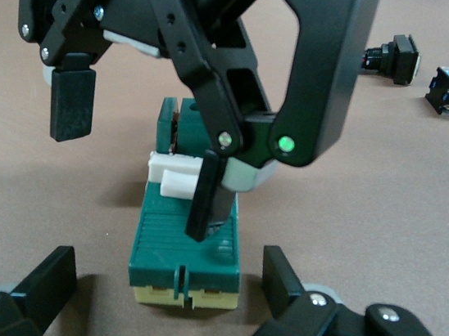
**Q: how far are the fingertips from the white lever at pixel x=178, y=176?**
roughly 0.056m

